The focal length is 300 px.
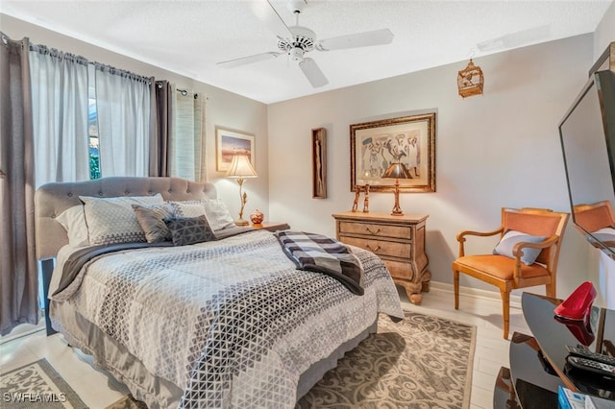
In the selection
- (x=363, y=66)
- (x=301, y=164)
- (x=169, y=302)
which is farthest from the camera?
(x=301, y=164)

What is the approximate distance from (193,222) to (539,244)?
2.79 meters

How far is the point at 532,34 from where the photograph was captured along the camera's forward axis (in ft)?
8.38

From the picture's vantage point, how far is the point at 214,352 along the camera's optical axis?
1.12m

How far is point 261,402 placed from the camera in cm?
116

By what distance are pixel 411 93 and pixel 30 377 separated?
4039mm

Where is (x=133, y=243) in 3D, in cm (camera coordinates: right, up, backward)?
(-135, -30, -229)

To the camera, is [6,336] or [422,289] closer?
[6,336]

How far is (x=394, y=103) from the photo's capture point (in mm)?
3504

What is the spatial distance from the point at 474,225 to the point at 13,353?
4048mm

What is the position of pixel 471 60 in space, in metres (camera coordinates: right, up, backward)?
(1.56, 1.38, -2.81)

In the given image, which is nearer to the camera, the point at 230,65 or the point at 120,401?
the point at 120,401

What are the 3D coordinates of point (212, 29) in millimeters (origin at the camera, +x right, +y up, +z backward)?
(-776, 1437, -2424)

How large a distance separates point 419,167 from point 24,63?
365cm

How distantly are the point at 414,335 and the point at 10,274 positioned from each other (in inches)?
123

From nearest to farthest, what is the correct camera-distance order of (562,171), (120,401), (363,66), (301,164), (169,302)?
(169,302), (120,401), (562,171), (363,66), (301,164)

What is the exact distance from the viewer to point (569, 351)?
1.08 meters

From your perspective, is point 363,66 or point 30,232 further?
point 363,66

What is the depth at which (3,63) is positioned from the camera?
2.16 meters

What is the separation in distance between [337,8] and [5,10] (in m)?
2.47

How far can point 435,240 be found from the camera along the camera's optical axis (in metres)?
3.35

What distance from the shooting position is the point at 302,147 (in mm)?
4285

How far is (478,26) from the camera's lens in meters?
2.41
